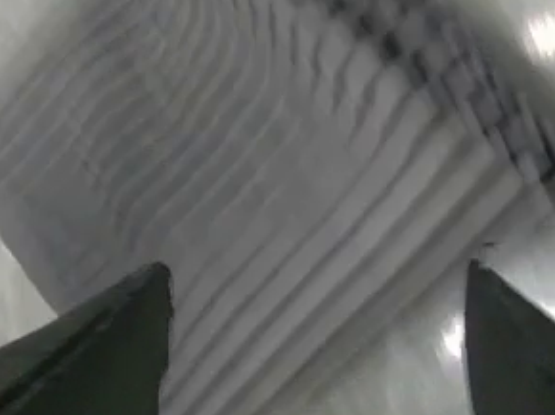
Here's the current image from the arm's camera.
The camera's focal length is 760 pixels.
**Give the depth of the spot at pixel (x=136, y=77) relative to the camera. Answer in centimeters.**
29.8 centimeters from the camera.

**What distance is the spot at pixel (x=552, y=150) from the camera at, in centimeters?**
20.1 centimeters, roughly.

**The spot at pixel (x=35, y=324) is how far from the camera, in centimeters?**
The depth is 42.1 centimeters.

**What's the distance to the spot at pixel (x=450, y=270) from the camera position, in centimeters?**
That's 22.6 centimeters.

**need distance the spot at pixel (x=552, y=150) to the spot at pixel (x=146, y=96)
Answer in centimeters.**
15.9 centimeters or so.

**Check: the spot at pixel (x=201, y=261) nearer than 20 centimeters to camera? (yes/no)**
no

